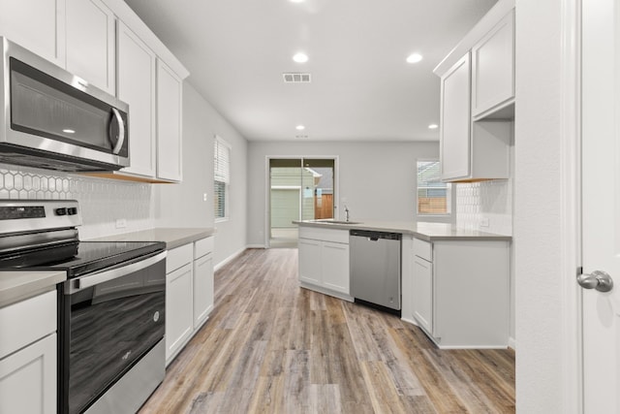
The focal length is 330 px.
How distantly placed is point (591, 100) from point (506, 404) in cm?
166

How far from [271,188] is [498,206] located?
19.6ft

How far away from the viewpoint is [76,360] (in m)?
1.25

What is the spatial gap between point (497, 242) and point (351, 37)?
2.17 meters

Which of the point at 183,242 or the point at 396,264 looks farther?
the point at 396,264

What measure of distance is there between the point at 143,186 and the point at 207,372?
181 cm

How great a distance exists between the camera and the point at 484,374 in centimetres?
218

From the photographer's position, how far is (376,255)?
3.50 m

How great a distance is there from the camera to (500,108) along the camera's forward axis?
232cm

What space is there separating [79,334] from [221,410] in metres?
0.89

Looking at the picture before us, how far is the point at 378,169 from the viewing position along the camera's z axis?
8.24m

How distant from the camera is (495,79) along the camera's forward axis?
2361 millimetres

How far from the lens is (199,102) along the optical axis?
4645 millimetres

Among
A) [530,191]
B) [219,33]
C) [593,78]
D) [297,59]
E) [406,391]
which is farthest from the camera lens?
[297,59]

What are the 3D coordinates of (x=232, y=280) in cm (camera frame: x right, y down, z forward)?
(-110, 105, 479)

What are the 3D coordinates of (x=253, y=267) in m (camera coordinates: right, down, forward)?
(-0.98, 1.04, 5.80)

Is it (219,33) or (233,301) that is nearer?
(219,33)

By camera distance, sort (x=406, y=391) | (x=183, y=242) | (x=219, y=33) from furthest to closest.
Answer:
(x=219, y=33) → (x=183, y=242) → (x=406, y=391)

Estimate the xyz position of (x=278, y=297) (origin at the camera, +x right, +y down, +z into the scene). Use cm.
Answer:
(-38, 108, 399)

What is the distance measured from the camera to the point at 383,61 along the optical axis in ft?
11.9

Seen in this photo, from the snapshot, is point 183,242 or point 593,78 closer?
point 593,78

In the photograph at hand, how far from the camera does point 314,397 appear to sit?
1.92m

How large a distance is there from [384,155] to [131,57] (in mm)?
6693
